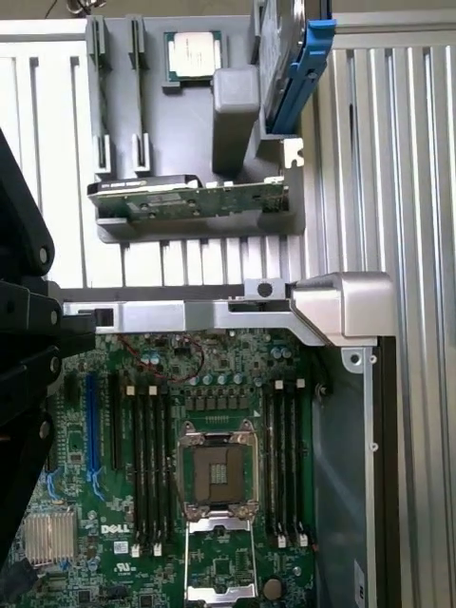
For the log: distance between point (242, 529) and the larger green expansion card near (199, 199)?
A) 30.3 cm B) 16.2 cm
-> A) 30.3 cm
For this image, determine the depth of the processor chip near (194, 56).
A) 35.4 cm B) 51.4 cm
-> A) 35.4 cm
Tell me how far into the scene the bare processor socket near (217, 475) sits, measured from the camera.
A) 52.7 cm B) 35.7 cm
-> B) 35.7 cm
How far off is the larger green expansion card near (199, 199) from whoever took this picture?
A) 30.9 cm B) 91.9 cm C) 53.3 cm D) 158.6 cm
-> A) 30.9 cm
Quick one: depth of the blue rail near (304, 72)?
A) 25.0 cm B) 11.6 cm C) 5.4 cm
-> A) 25.0 cm
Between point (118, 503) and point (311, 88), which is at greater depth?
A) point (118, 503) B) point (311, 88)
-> A) point (118, 503)
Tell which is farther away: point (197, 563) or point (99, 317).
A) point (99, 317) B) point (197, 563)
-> B) point (197, 563)
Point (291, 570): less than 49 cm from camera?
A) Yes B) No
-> A) Yes
